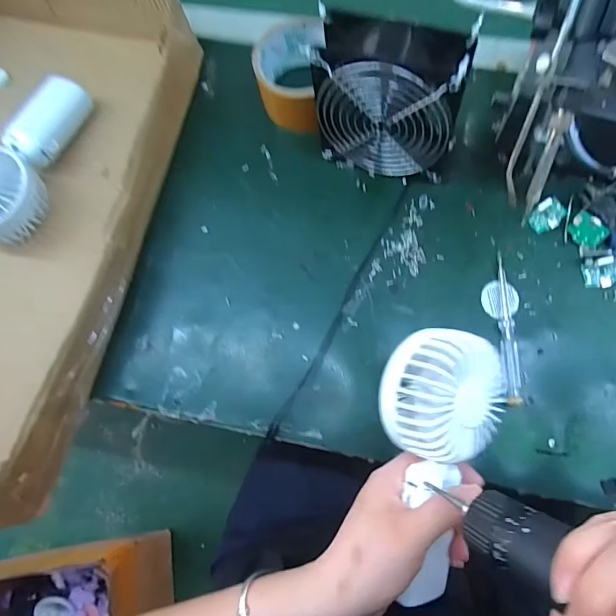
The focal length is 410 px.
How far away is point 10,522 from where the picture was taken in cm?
33.1

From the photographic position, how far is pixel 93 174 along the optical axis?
1.544ft

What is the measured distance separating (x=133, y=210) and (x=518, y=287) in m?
0.365

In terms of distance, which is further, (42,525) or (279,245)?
(42,525)

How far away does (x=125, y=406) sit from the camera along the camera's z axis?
384 millimetres

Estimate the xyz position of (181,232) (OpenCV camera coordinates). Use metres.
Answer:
(-0.125, -0.072, 0.436)

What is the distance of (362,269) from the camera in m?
0.398

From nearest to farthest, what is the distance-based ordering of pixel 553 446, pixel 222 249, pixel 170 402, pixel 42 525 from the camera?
pixel 553 446
pixel 170 402
pixel 222 249
pixel 42 525

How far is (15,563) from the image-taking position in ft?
2.753

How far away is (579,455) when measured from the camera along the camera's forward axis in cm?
31.8

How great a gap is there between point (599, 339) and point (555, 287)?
0.194ft

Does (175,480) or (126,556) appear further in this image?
(175,480)

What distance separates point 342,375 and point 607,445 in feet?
0.769

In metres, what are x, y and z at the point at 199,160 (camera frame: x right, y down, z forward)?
(-0.109, -0.148, 0.455)

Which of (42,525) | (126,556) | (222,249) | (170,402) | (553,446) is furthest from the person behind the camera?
(42,525)

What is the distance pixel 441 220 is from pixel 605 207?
147 millimetres

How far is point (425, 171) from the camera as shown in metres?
0.403

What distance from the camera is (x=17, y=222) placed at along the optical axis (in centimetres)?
43.3

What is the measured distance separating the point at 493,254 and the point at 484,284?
1.23 inches

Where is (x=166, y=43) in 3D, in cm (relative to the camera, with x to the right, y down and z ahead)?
(-13.2, -24.8, 43.8)

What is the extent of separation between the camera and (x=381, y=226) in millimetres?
409

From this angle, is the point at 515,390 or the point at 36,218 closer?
the point at 515,390

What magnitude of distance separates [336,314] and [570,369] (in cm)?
21.5
